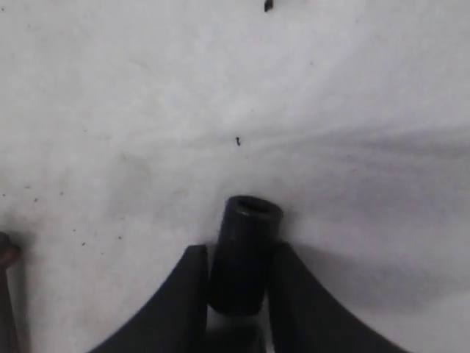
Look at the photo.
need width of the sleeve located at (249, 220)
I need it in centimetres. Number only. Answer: 1.6
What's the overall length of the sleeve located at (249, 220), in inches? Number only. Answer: 1.4
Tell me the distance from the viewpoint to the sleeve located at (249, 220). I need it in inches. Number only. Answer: 4.1
